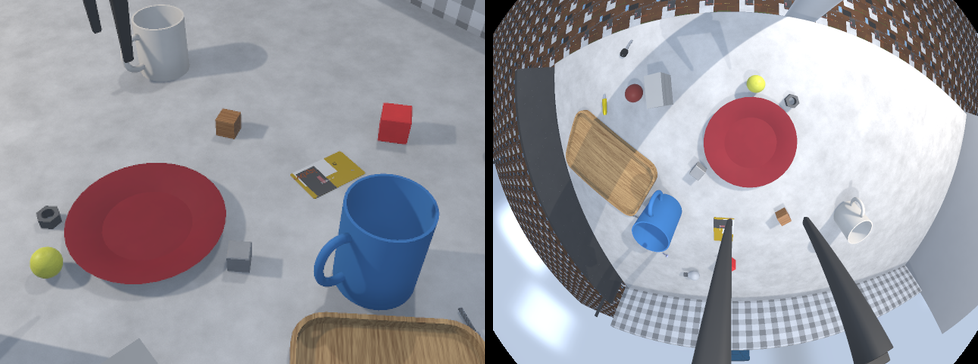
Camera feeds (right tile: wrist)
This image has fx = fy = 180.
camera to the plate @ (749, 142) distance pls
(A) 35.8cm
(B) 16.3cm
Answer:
A
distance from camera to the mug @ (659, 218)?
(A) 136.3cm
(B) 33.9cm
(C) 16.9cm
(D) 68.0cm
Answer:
B
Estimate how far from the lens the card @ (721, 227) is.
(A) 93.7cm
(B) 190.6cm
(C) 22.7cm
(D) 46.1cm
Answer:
D
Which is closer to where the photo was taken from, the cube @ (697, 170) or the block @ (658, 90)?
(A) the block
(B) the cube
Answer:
A
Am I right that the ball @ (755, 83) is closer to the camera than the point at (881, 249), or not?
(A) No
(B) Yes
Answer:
B
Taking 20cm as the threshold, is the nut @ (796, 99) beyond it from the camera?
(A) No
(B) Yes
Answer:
B
